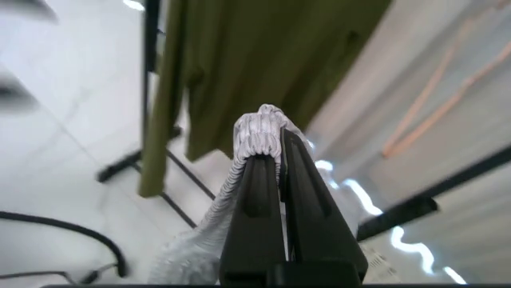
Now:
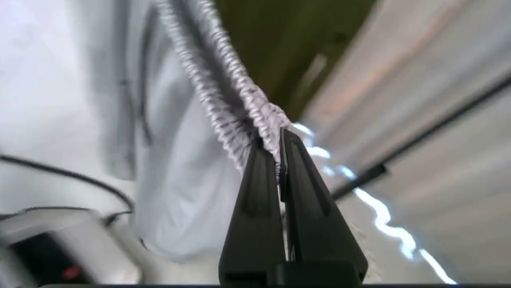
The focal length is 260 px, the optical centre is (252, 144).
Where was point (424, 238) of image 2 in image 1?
[445, 250]
